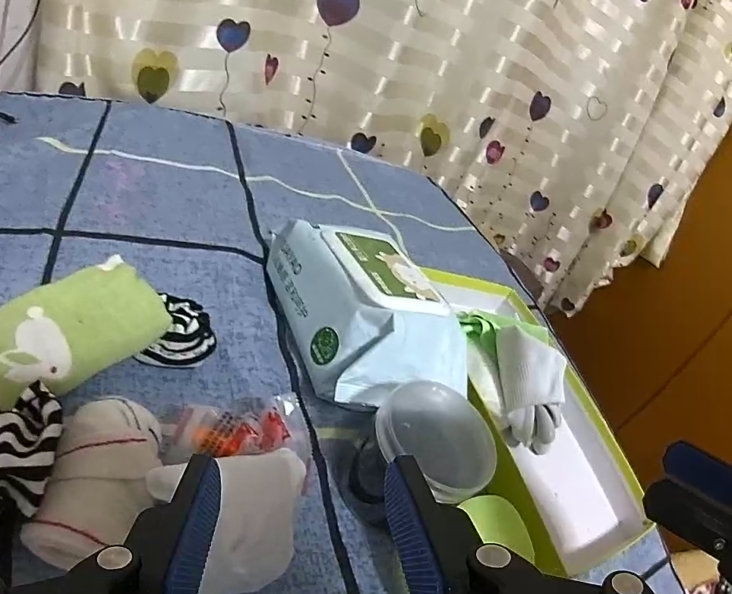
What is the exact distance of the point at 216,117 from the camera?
1.857 ft

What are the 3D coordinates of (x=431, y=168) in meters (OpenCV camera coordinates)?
(0.123, -0.235, 0.827)

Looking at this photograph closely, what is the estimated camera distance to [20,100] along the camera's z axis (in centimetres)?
41.4

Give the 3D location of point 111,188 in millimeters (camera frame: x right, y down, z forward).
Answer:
(-216, -100, 355)

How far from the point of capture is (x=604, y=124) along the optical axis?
84.9 centimetres

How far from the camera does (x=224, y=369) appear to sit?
0.268m

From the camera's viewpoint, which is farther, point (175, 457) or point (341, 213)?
point (341, 213)

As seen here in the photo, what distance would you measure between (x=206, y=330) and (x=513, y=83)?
2.397 feet

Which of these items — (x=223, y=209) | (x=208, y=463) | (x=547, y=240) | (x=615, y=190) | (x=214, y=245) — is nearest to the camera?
(x=208, y=463)

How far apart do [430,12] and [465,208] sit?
43.3 centimetres

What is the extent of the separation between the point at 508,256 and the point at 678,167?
48.7 cm

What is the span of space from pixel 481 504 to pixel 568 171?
92.1cm

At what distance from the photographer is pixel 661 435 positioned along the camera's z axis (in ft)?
3.017

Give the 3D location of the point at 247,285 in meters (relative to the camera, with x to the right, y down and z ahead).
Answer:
(-0.086, -0.009, 0.332)

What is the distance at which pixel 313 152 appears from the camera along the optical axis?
0.614 m

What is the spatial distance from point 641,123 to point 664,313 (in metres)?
0.442

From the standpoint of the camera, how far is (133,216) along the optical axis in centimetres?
33.7

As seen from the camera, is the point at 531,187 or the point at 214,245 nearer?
the point at 214,245

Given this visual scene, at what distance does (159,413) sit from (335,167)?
1.494 ft

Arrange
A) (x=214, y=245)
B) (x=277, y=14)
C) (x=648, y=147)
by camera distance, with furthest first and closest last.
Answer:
(x=648, y=147), (x=277, y=14), (x=214, y=245)

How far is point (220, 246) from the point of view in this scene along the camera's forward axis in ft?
1.163

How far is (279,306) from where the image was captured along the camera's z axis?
1.108 ft

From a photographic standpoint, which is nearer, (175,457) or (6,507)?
(6,507)
